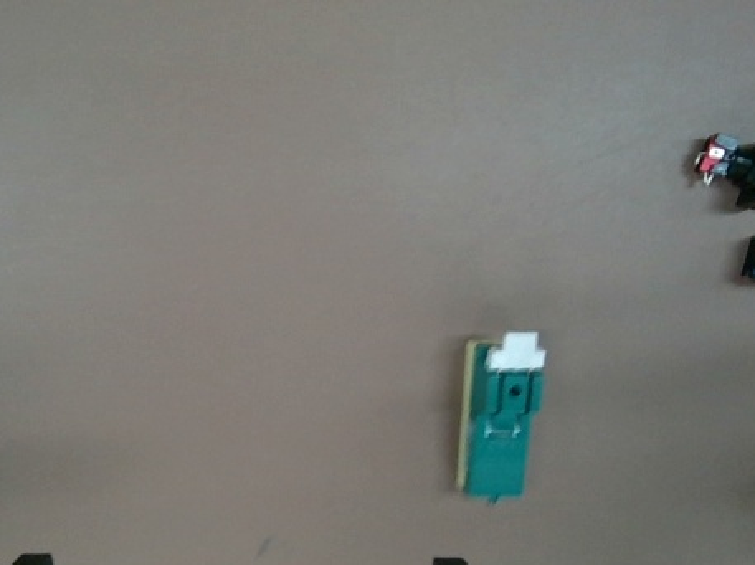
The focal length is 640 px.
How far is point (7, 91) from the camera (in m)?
0.456
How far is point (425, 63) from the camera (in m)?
0.467
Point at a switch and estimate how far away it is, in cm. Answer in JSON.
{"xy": [503, 417], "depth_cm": 46.9}
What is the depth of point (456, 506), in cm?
52.9
